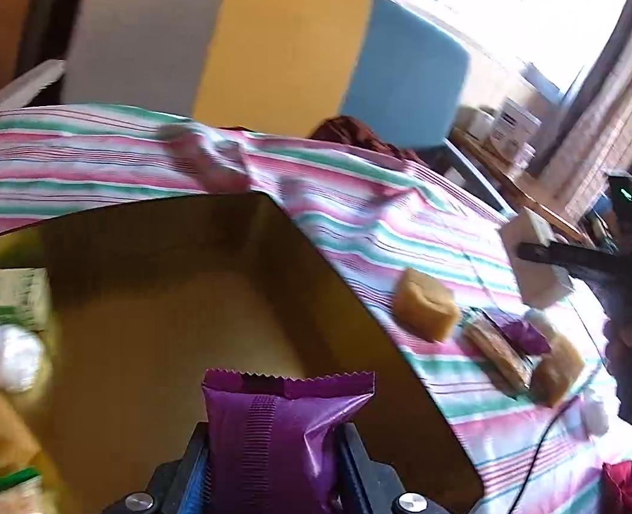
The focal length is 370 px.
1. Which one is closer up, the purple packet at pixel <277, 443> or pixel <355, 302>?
purple packet at pixel <277, 443>
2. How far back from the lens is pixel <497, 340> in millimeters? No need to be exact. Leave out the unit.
352
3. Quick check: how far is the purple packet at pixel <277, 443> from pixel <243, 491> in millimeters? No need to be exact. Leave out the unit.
16
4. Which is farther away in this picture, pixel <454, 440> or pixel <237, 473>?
pixel <454, 440>
